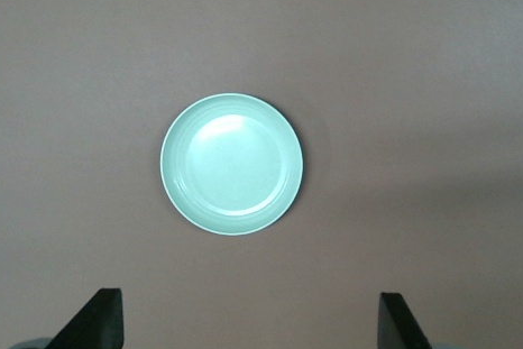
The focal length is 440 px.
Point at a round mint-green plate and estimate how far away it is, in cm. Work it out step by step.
Pixel: (232, 158)
Edge pixels: (181, 113), (282, 214)
Size in pixels = √((282 − 181)² + (214 − 113)²) = 143 px
Physical size ≈ 19.9 cm
Distance from the camera = focal length × physical size / size in pixels = 440 × 19.9 / 143 = 61.2 cm
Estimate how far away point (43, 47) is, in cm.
62.6
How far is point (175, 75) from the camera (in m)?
0.62
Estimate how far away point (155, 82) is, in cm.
62.4
